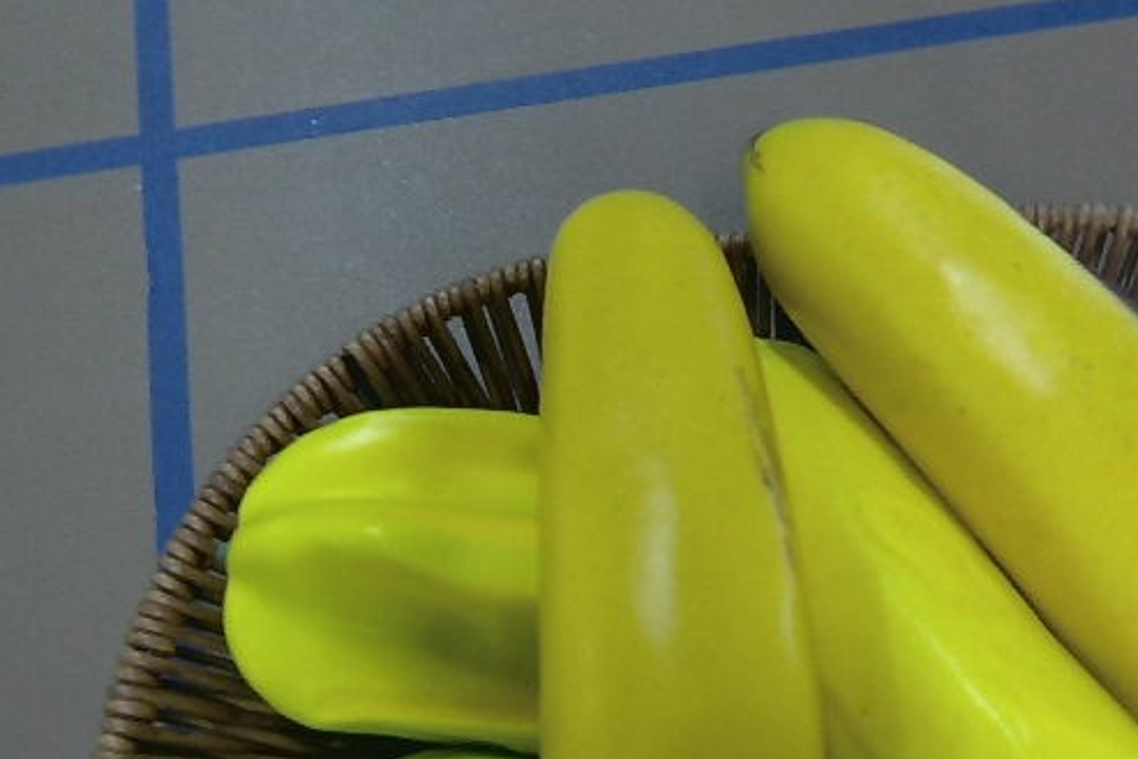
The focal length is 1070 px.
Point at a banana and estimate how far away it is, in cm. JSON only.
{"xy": [682, 741], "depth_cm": 13.1}
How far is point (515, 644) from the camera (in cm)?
19.1
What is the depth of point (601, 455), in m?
0.15
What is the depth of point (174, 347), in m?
0.28
